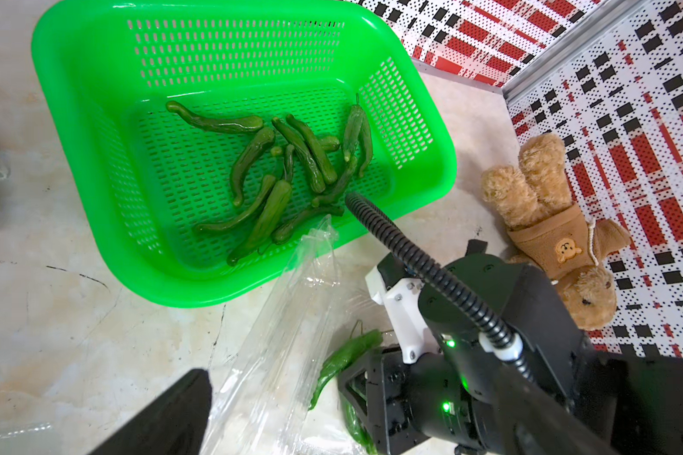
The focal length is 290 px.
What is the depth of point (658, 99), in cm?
52.0
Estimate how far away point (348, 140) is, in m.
0.410
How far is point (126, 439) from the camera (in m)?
0.065
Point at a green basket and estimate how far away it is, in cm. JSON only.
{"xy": [265, 55], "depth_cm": 36.8}
